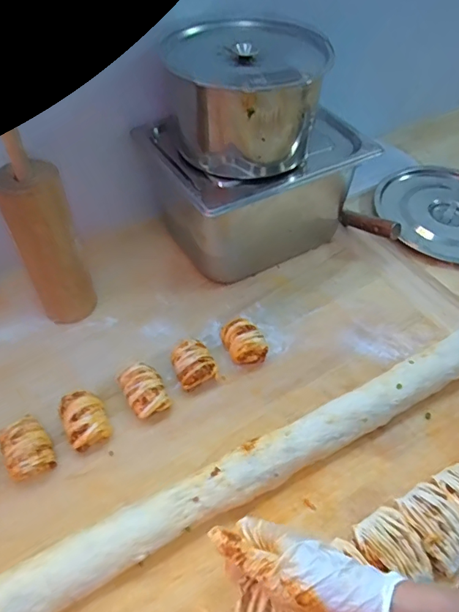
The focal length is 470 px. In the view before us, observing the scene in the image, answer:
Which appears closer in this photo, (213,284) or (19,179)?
(19,179)

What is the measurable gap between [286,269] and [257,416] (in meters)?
0.303

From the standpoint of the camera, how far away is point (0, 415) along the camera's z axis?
0.643 meters

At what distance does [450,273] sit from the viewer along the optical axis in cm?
84.2

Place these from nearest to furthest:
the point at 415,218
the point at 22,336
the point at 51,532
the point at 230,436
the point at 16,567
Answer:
the point at 16,567 < the point at 51,532 < the point at 230,436 < the point at 22,336 < the point at 415,218

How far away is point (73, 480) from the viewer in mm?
575

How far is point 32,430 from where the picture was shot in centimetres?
58.0

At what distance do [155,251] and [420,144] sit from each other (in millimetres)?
780

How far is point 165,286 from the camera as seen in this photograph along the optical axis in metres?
0.797

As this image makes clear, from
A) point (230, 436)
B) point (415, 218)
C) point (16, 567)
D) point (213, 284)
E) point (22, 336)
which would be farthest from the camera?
point (415, 218)

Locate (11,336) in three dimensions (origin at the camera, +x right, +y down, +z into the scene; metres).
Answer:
(-0.340, 0.047, 0.730)

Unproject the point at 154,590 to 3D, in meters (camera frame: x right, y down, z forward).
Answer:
(-0.080, 0.305, 0.501)

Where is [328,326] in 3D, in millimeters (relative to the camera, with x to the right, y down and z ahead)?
(159, 33, 744)

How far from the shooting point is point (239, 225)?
0.715 meters

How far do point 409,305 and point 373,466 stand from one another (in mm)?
310

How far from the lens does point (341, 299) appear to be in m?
0.784

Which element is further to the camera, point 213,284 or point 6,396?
point 213,284

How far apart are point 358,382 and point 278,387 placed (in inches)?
4.77

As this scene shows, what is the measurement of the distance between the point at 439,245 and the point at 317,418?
1.649ft

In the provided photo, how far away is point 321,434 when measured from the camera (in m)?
0.577

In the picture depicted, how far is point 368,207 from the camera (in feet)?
3.177

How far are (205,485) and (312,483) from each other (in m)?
0.137
